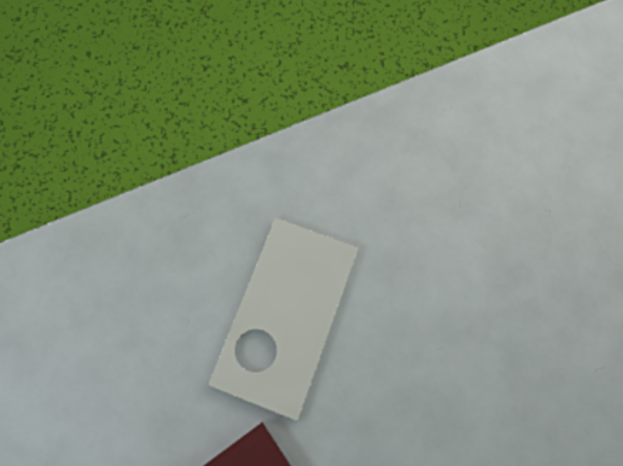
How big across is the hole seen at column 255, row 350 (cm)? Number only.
5
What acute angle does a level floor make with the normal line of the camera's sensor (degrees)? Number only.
75
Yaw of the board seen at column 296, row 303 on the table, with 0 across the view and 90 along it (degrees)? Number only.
70
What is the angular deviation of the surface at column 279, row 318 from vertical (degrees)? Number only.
90
